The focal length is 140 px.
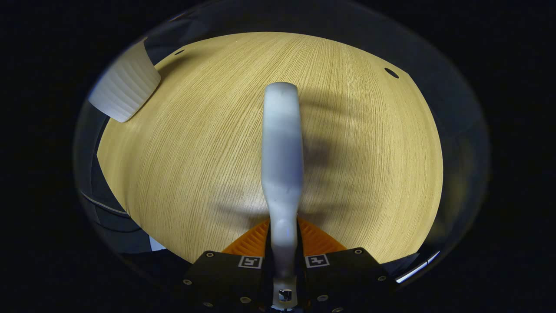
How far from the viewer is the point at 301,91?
186 millimetres

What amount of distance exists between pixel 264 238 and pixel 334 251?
0.057m

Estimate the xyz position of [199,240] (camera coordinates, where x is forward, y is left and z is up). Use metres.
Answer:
(0.146, 0.117, -0.135)

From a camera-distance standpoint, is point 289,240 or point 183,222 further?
point 183,222

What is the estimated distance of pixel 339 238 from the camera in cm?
14.1

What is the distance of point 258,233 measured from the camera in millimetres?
101

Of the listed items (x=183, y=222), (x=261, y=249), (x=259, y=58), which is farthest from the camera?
(x=259, y=58)

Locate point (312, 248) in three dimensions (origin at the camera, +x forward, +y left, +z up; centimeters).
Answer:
(8.0, -2.5, -7.4)

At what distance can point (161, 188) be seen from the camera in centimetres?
16.5

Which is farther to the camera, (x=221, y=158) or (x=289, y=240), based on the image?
(x=221, y=158)

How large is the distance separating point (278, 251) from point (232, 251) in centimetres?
3.5

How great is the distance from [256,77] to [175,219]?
297 millimetres

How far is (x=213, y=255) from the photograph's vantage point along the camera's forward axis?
6.4 cm

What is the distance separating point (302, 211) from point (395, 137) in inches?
7.79

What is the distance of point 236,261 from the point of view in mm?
63

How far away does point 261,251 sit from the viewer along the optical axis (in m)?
0.079

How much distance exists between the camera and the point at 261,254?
0.248ft
